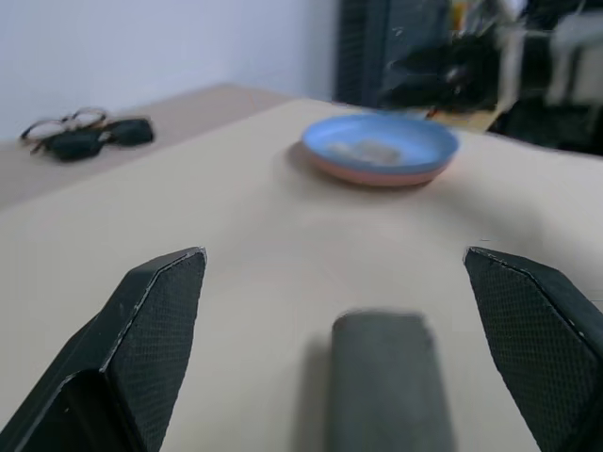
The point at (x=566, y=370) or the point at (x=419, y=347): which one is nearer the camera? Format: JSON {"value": "point at (x=566, y=370)"}
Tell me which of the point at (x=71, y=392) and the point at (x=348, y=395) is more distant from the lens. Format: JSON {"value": "point at (x=348, y=395)"}
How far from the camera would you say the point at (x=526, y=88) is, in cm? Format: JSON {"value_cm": 29.8}
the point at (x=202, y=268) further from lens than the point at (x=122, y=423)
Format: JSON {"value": true}
